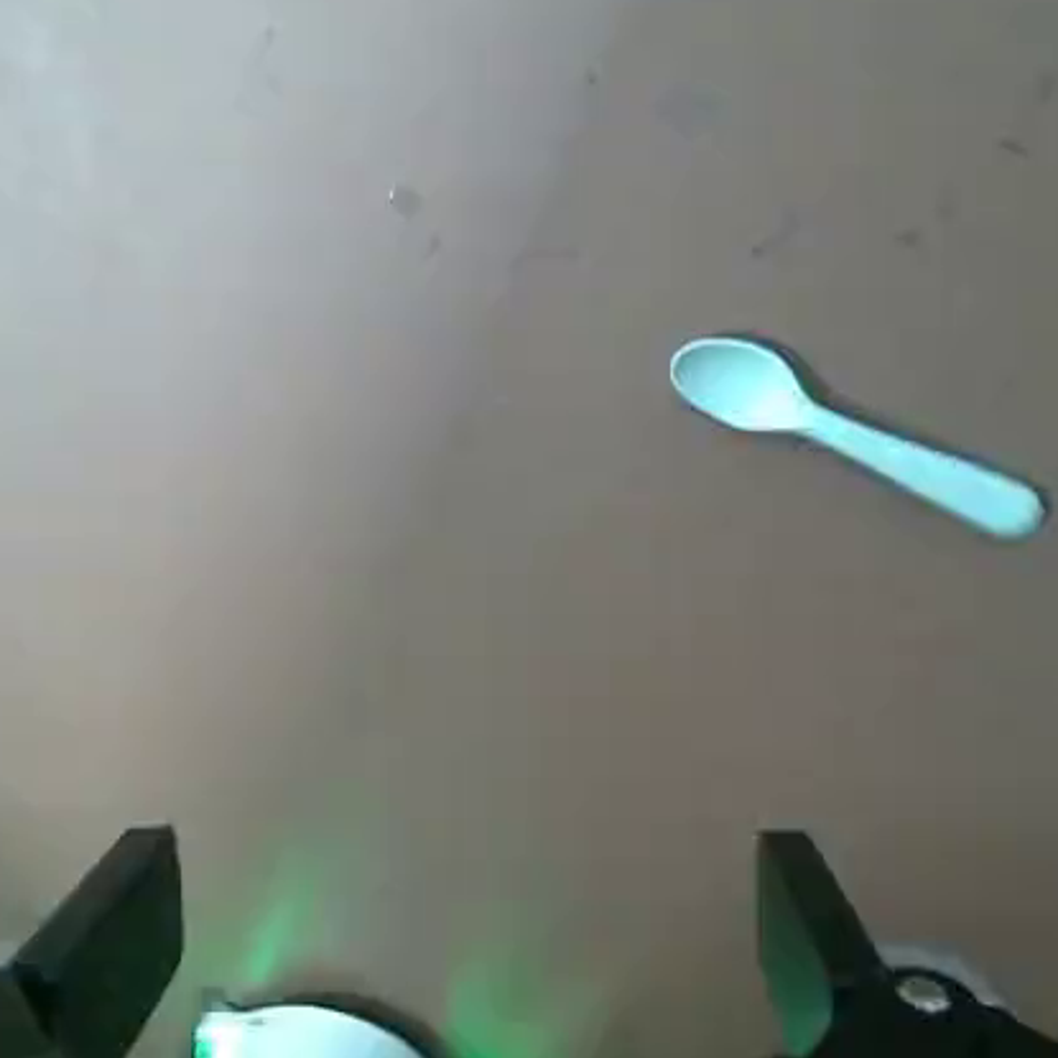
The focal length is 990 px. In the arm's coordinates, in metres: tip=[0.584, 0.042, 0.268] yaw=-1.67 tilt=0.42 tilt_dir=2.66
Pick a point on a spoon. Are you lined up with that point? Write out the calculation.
Spoon: pixel (850, 437)
Spot straight below the gripper: (621, 312)
Error right in the image ≈ 0.092 m
Error up in the image ≈ -0.046 m
Image right, in the arm's axes = (cos(yaw), sin(yaw)) = (cos(-1.67), sin(-1.67)) = (-0.099, -0.995)
Image up, in the arm's axes = (-sin(yaw), cos(yaw)) = (0.995, -0.099)
Move = error right * image right + error up * image up = 0.092 * (-0.099, -0.995) + (-0.046) * (0.995, -0.099) = (-0.055, -0.087) m
Target = tip + move = (0.584, 0.042) + (-0.055, -0.087) = (0.529, -0.045) m
Distance to move = sqrt((-0.055)^2 + (-0.087)^2) = 0.103 m
Lined up (within 0.02 m)? 0.103 >= 0.02, so no
